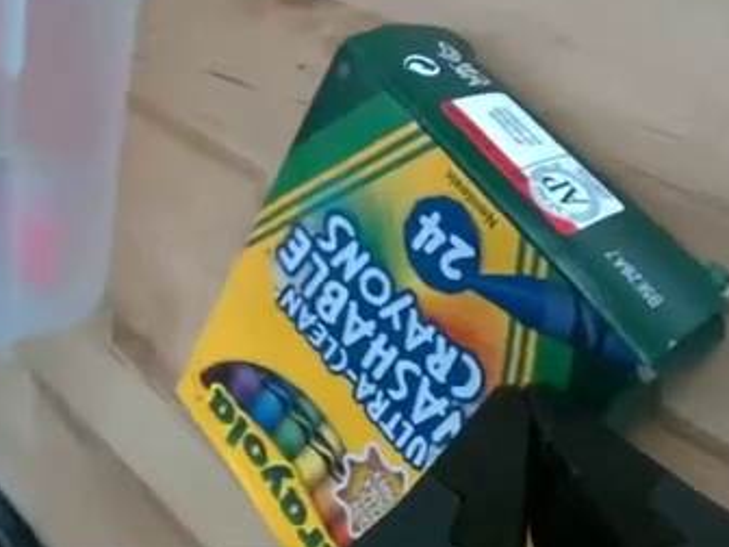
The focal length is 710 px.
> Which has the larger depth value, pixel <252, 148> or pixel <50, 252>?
Pixel <50, 252>.
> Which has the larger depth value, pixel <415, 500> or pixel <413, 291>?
Pixel <413, 291>.
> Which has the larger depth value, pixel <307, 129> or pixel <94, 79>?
Pixel <94, 79>.
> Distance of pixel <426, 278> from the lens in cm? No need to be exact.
~12 centimeters.
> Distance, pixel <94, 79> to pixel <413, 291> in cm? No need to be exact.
~13 centimeters.
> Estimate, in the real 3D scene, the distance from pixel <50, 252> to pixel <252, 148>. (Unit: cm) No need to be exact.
~8 centimeters.
